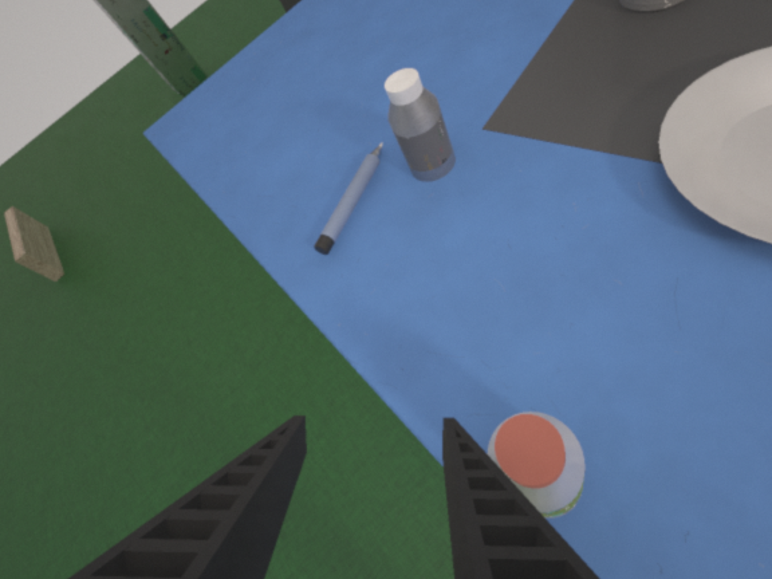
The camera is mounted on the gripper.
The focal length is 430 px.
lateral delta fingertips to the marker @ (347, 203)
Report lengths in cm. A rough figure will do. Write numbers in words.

five centimetres to the left

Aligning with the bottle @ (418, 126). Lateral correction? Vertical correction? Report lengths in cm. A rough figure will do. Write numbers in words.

two centimetres to the right / fourteen centimetres up

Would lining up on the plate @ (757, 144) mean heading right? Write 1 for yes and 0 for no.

1

